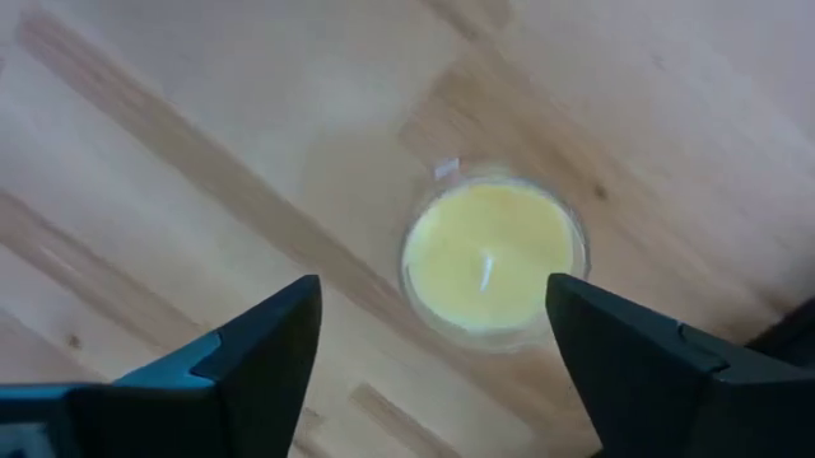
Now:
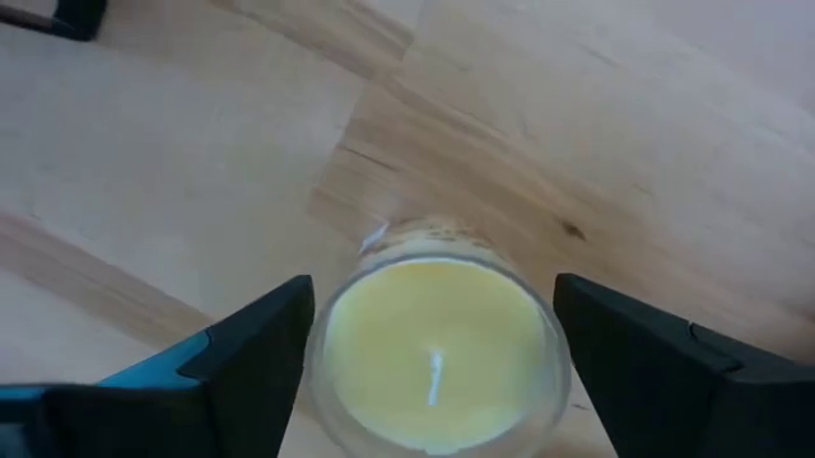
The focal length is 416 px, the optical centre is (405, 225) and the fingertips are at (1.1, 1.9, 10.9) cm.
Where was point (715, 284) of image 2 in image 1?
[699, 256]
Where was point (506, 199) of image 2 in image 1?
[554, 158]
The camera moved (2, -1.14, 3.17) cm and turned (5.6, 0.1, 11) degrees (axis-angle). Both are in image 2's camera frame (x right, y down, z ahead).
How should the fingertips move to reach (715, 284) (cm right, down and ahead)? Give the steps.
Match in image 1: (699, 256)
Lens distortion: small
Without the rotation = (699, 256) rotated by (-5.6, -0.1, -11) degrees = (704, 240)
Shift in y = 240 - 284 = -44 px
Pixels from centre = 240 - 225 = 15 px
Depth = (focal length · move down - pixels from centre · move ahead) / shift = (416 · (-1.14) - 15 · 3.17) / (-44) = (-474.24 - 47.55) / (-44) = -521.79 / (-44) = 11.9 cm
Right of the camera = (x - centre x) · depth / focal length = (715 - 405) · 11.9 / 416 = 8.9 cm
Down from the camera = (y - centre y) · depth / focal length = (284 - 225) · 11.9 / 416 = 1.7 cm
From the fingertips = (right, down, depth) - fingertips = (8.9, 1.7, 11.9) - (1.1, 1.9, 10.9) = (7.8, -0.2, 1.0) cm
Is that point where the fingertips would close? no
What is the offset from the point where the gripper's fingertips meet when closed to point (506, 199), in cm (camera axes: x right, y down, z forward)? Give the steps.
Match in image 1: (554, 158)
Lens distortion: small
Without the rotation = (554, 158) rotated by (-5.6, -0.1, -11) degrees = (540, 172)
Shift in x = 540 - 506 = 34 px
Pixels from centre = 540 - 405 = 135 px
Depth = (focal length · move right - pixels from centre · move ahead) / shift = (416 · 2 - 135 · 3.17) / 34 = (832 - 427.95) / 34 = 404.05 / 34 = 11.9 cm
Right of the camera = (x - centre x) · depth / focal length = (506 - 405) · 11.9 / 416 = 2.9 cm
Down from the camera = (y - centre y) · depth / focal length = (199 - 225) · 11.9 / 416 = -0.7 cm
From the fingertips = (right, down, depth) - fingertips = (2.9, -0.7, 11.9) - (1.1, 1.9, 10.9) = (1.8, -2.6, 1.0) cm
Is that point where the fingertips would close? no
